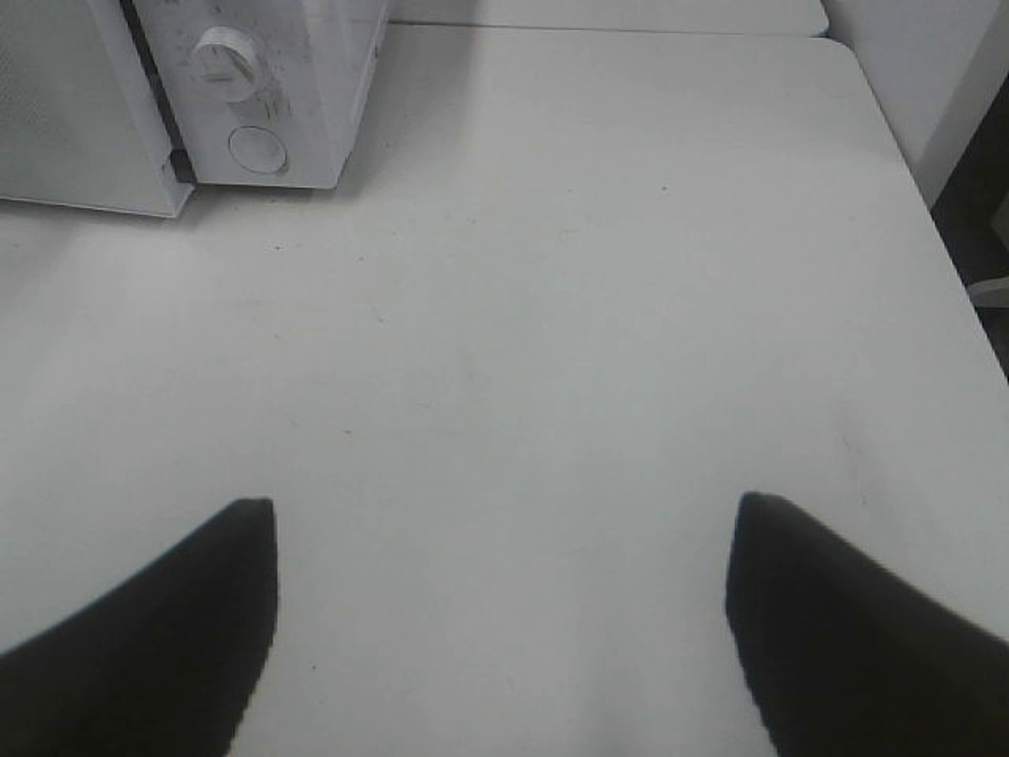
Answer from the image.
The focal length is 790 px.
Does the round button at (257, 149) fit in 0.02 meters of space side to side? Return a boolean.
False
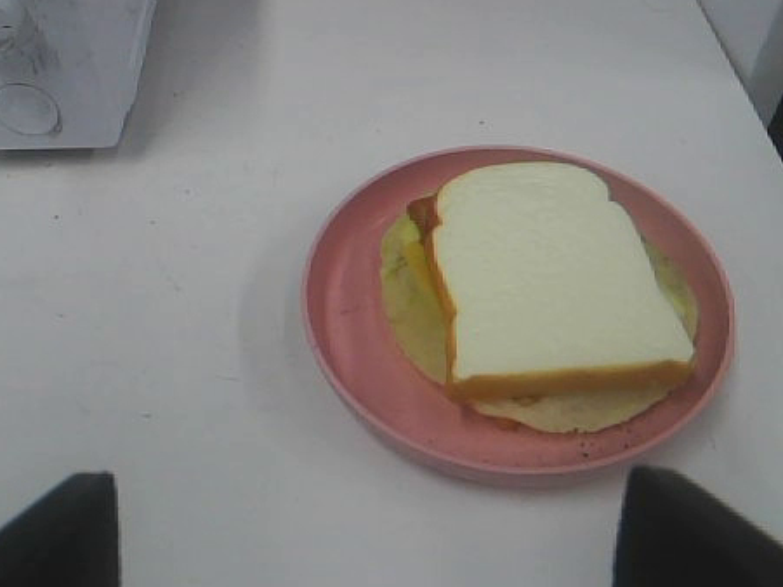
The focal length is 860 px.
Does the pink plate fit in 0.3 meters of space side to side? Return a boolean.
True
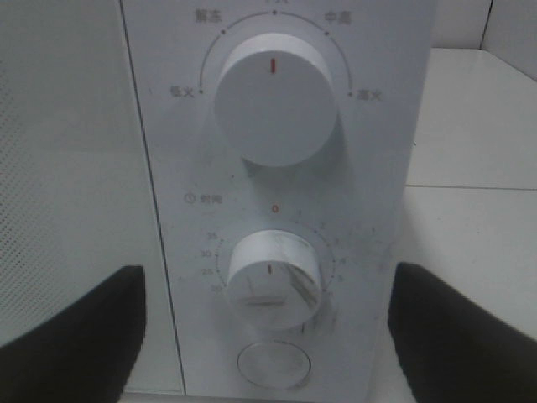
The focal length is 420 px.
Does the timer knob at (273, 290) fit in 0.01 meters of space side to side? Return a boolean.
False
